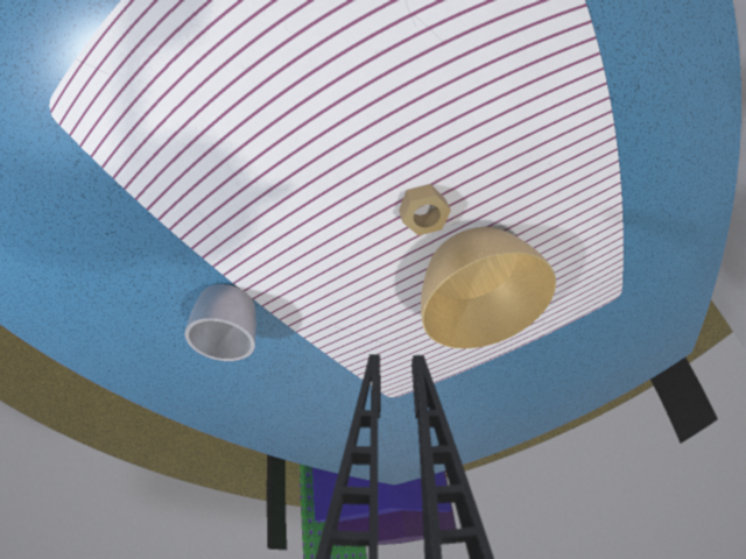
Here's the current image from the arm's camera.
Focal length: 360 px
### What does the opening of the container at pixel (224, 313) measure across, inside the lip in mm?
57

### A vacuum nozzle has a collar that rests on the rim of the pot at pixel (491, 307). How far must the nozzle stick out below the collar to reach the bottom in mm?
49

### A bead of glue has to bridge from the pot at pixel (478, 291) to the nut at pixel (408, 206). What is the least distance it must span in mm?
17

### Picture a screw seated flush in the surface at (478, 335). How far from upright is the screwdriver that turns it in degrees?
80

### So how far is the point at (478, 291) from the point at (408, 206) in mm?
138

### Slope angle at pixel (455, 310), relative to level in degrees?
67

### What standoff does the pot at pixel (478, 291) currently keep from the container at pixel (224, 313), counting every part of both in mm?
143

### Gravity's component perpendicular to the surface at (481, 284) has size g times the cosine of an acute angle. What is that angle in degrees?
0

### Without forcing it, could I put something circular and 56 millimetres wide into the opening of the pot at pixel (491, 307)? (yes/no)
yes

